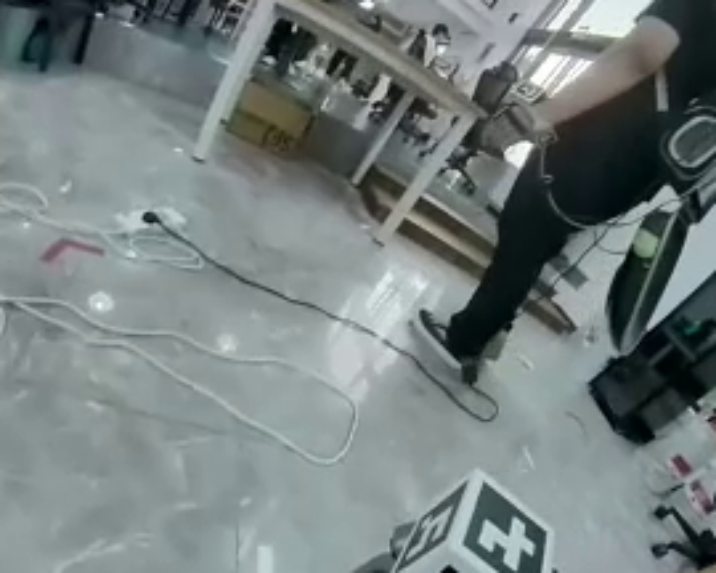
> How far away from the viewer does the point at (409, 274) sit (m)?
The point at (409, 274) sits about 1.920 metres away.
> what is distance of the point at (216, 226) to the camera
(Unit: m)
Roughly 1.278 metres.
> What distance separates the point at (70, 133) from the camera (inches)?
Roughly 52.0 inches from the viewpoint.
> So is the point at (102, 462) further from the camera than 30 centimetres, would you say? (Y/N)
Y
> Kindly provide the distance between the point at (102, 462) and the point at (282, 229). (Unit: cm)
Approximately 113.9 centimetres.
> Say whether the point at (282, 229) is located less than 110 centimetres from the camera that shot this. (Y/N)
N
